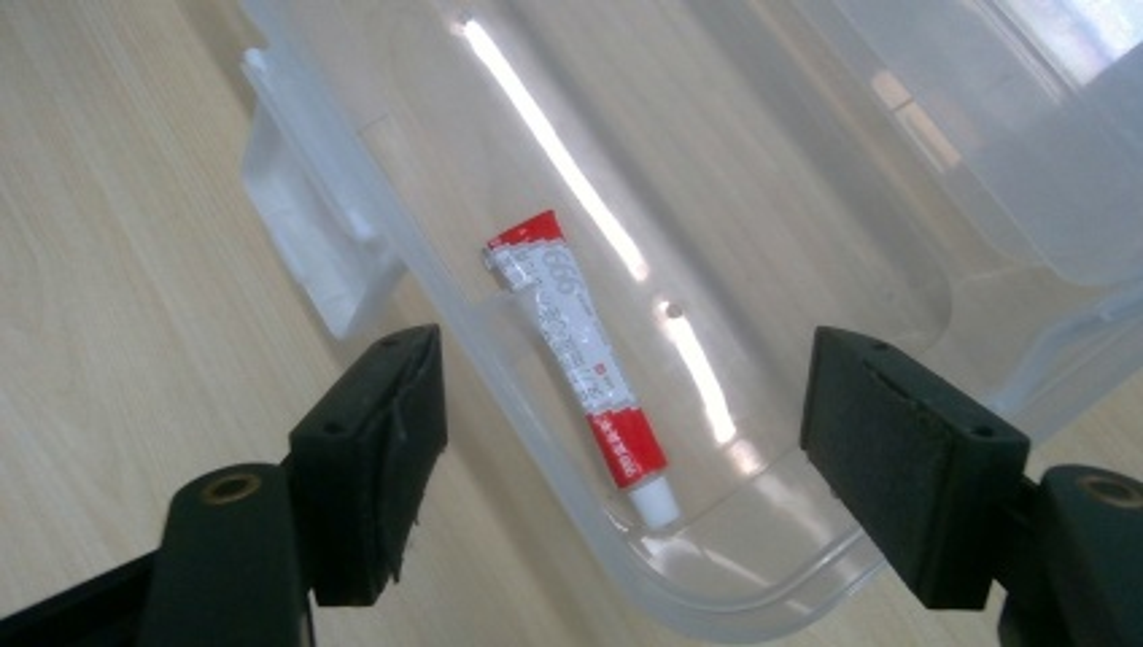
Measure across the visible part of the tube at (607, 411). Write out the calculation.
True size ≈ 12.9 cm
Opposite edges: (515, 226), (663, 523)
Size in pixels = √((663 − 515)² + (523 − 226)²) = 332 px
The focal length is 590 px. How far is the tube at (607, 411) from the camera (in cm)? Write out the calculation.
Depth = focal length × true size / size in pixels = 590 × 12.9 / 332 = 22.9 cm
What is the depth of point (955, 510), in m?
0.068
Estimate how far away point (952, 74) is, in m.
0.263
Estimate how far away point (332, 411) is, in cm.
7.2
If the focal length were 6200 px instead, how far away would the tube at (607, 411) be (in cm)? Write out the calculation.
Depth = focal length × true size / size in pixels = 6200 × 12.9 / 332 = 240.9 cm
